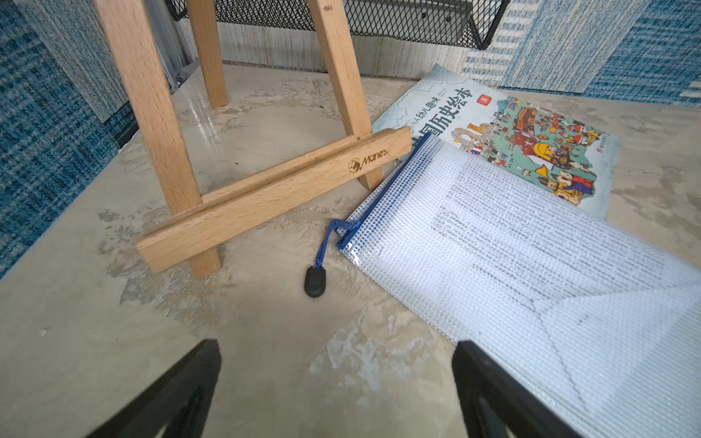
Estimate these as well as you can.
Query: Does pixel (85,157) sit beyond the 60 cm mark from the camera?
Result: No.
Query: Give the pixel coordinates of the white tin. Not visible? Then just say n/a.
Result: n/a
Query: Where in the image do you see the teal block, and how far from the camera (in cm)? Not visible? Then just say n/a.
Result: n/a
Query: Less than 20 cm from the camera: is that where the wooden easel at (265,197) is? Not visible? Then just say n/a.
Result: Yes.
